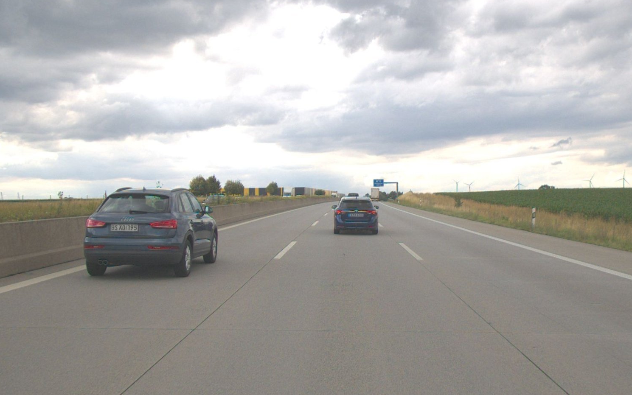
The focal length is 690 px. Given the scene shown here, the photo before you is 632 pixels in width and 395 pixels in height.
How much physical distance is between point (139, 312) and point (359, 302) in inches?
118

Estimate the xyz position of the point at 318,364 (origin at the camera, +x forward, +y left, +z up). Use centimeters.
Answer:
(624, -3, -144)

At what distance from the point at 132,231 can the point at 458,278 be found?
5.99 meters

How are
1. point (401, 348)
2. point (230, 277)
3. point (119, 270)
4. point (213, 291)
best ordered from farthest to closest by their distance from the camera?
point (230, 277) > point (213, 291) > point (119, 270) > point (401, 348)

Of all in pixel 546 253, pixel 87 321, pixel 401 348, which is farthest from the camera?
pixel 546 253

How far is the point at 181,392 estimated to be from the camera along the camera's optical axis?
17.7ft

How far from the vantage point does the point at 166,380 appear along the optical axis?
5719 mm

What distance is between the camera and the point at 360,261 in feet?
51.8

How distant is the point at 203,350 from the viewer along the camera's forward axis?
268 inches

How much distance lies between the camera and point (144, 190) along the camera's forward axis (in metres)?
10.8

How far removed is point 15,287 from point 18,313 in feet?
8.90

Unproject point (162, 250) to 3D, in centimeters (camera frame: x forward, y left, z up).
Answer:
(1102, 241, -81)

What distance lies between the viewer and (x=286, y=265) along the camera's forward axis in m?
14.9

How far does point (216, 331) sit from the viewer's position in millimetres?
7760

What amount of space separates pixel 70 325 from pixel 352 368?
381 centimetres

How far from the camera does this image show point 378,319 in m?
8.39

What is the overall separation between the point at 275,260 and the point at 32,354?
957cm

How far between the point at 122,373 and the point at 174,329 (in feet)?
6.25

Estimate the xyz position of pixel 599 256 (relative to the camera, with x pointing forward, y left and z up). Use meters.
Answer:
(17.55, -7.42, -1.48)

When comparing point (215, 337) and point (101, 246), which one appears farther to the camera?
point (101, 246)

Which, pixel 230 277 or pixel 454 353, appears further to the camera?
pixel 230 277

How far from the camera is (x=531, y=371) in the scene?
5988 millimetres

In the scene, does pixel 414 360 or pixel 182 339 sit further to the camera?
pixel 182 339
